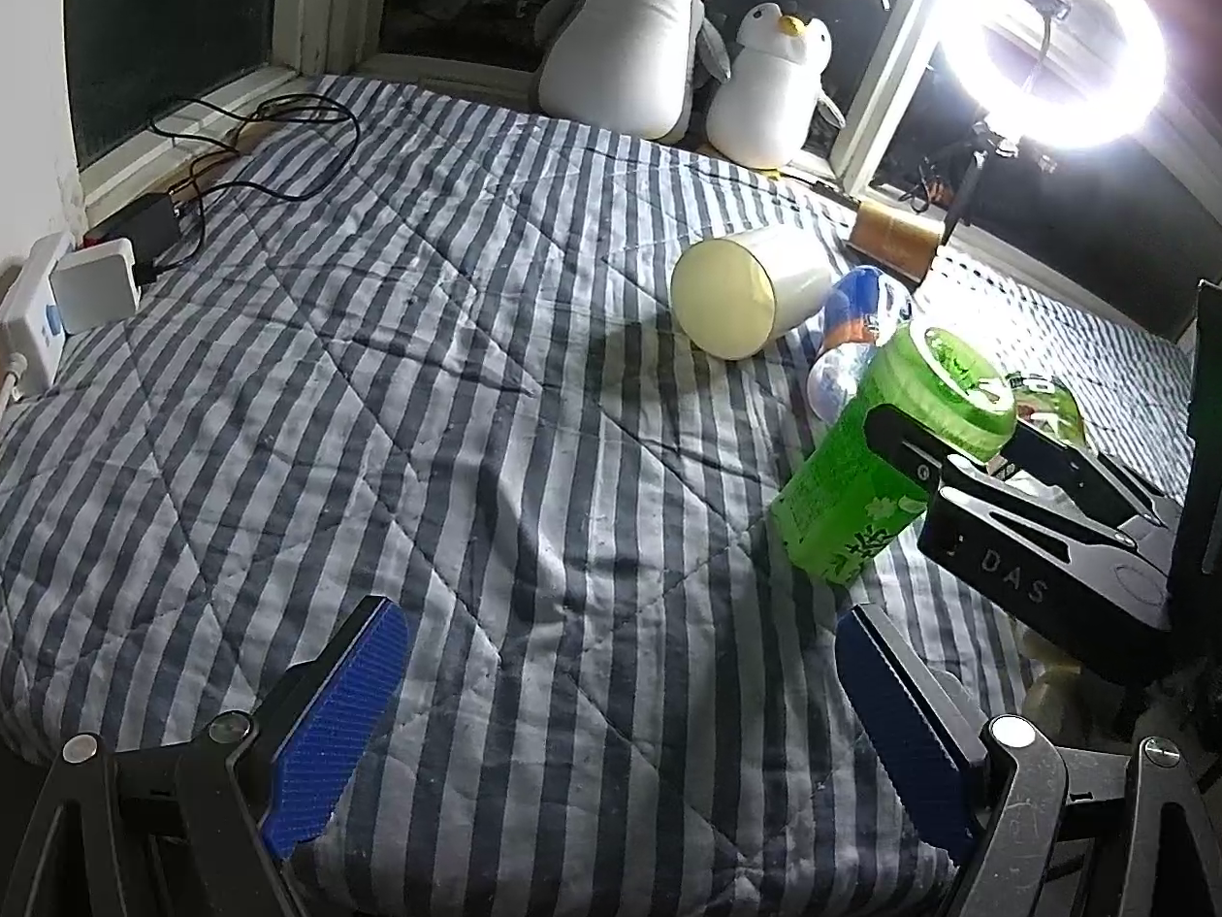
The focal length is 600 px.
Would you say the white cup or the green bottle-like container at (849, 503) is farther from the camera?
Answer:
the white cup
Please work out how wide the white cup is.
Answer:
6.3 cm
